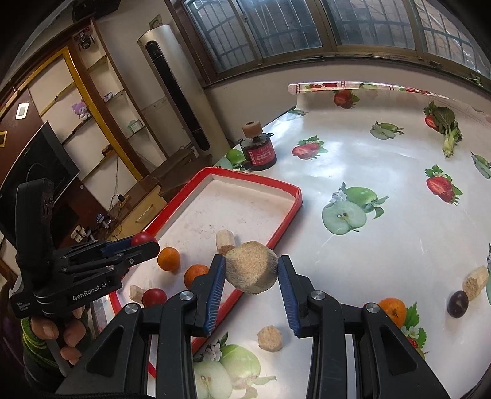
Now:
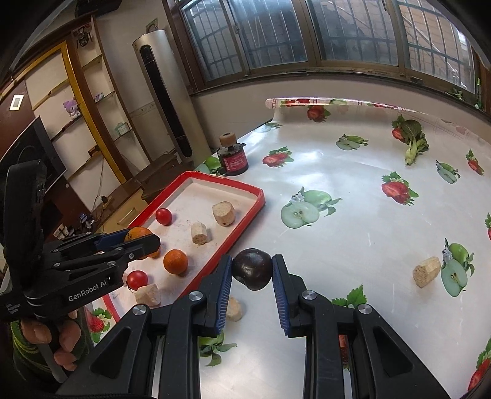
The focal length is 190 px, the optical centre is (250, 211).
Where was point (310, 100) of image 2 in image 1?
[337, 84]
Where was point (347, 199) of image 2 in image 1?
[394, 197]
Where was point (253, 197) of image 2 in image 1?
[288, 196]
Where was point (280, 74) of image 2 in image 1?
[295, 60]
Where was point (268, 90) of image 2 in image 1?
[283, 78]
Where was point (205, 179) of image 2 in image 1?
[228, 176]
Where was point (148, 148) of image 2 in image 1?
[163, 144]
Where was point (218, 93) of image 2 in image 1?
[231, 84]
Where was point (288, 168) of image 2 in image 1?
[323, 160]
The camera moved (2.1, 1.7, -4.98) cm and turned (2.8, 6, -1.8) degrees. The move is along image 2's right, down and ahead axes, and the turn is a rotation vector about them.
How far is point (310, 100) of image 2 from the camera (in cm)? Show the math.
In image 1: (337, 84)
Lens distortion: too large to triangulate
Depth ~ 43.3 cm
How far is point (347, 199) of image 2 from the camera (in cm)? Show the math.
In image 1: (394, 197)
Lens distortion: too large to triangulate
Depth ~ 27.6 cm
